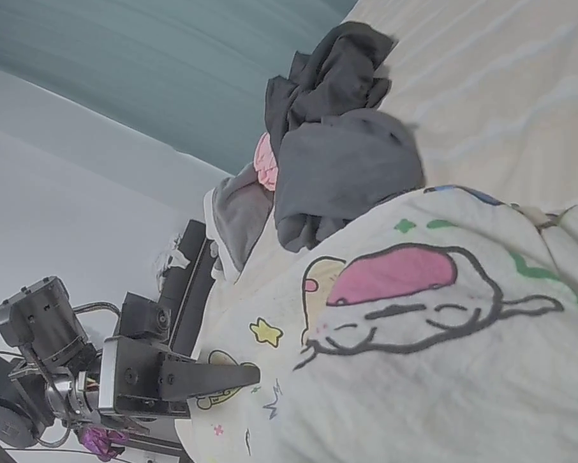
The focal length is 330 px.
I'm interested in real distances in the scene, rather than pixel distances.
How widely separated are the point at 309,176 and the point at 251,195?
43.6 centimetres

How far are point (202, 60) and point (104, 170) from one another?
42.68 inches

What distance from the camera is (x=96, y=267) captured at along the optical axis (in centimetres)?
218.3

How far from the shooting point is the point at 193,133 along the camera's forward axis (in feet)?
7.79

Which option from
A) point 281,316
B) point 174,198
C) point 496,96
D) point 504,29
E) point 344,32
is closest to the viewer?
point 281,316

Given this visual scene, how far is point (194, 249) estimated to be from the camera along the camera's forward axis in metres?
2.43

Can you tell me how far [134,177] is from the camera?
2.41 metres

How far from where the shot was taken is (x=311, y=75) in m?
0.49

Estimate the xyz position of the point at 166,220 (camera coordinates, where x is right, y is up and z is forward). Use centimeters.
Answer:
(-89.3, 9.3, 243.3)

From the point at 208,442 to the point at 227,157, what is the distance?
2433 millimetres

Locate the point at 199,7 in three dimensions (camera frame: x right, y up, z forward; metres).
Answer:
(-0.489, 1.126, 1.569)

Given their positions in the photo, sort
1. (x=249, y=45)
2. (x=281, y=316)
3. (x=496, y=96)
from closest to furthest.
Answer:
(x=281, y=316) < (x=496, y=96) < (x=249, y=45)

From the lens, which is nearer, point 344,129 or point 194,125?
point 344,129

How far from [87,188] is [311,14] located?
1.84 m

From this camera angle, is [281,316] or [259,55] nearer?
[281,316]

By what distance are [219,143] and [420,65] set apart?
2.18 meters

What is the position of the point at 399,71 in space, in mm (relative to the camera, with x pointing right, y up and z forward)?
(137, 218, 412)

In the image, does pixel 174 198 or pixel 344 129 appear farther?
pixel 174 198

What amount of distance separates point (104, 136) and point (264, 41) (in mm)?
1442

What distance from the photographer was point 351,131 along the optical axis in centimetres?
28.3

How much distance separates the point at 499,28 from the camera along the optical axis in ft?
0.80

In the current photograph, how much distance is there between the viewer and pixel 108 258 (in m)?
2.22

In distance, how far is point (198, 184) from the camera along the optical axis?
8.421ft
